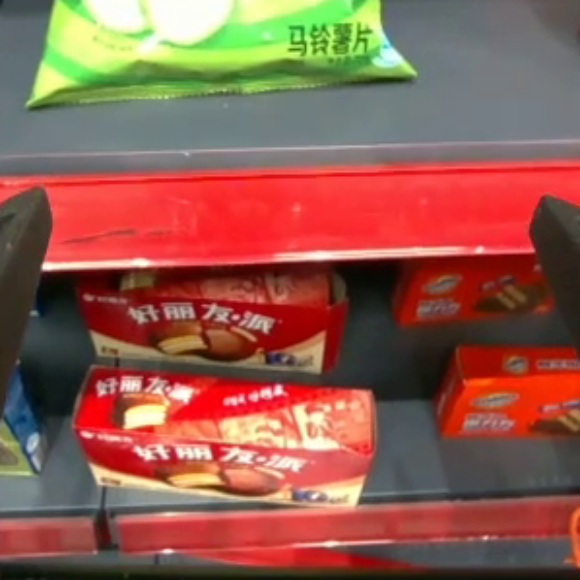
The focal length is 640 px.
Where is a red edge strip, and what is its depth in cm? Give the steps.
Pixel: (286, 214)
Edges: (414, 166), (417, 255)
Apparent size = sqrt((417 - 414)^2 + (255 - 166)^2) = 89 px
True size: about 4.0 cm
Depth = focal length * true size / apparent size = 640 * 4.0 / 89 = 28.8 cm
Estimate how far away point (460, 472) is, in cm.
59.8
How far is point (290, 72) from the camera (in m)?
0.285
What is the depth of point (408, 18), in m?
0.340
